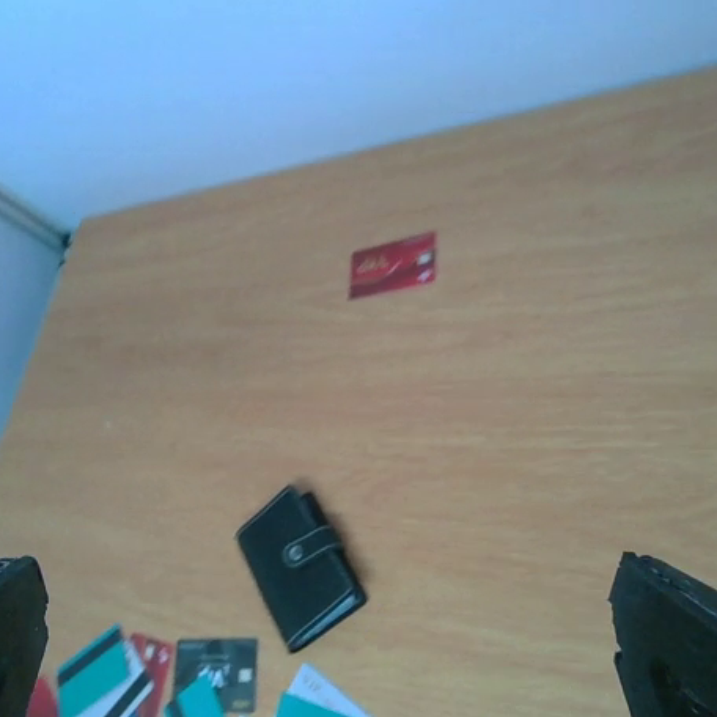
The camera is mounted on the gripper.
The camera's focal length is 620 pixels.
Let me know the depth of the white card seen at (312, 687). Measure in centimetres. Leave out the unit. 45.3
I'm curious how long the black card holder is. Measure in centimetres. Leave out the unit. 11.0
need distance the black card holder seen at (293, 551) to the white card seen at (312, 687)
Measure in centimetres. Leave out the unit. 9.9
